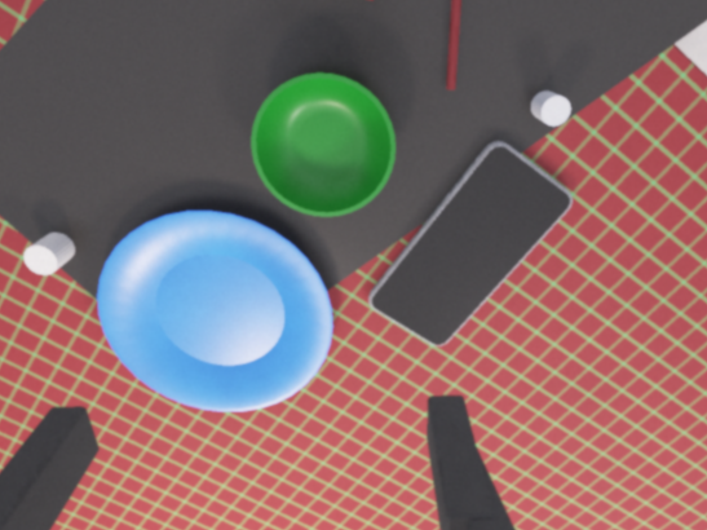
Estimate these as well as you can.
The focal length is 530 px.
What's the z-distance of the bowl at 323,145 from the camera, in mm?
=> 355 mm
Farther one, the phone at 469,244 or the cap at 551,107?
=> The phone
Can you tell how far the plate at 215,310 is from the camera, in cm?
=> 41.5 cm
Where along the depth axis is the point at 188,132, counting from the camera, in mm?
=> 359 mm
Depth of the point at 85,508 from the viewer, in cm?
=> 52.2 cm
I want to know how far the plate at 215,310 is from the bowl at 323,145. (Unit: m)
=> 0.158 m
